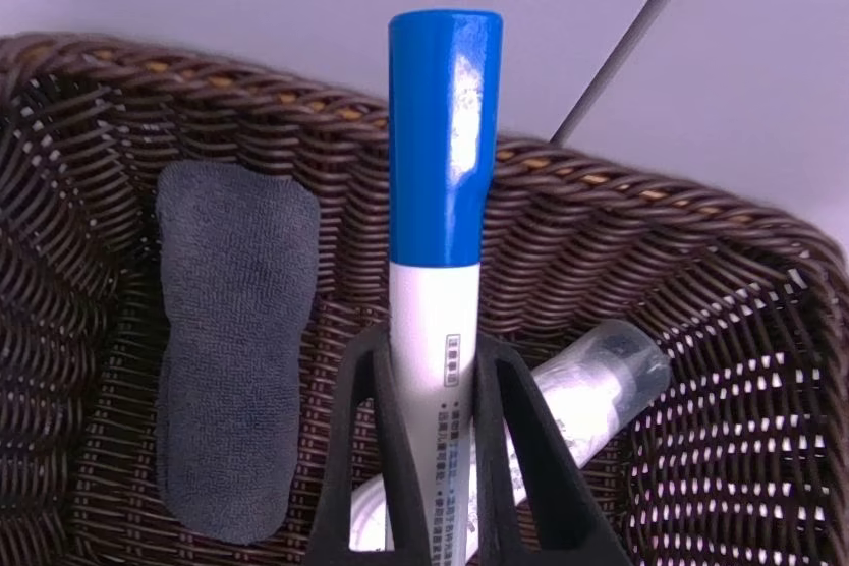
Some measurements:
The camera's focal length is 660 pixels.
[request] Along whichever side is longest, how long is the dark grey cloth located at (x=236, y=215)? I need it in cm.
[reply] about 12.7 cm
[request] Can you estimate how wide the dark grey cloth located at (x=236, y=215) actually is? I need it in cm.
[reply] about 4.5 cm
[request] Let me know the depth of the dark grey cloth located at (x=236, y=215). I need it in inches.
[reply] about 8.5 in
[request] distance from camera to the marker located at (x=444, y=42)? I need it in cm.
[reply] about 9.5 cm
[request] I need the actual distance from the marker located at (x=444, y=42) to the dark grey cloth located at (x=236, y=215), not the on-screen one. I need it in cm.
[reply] about 13.4 cm
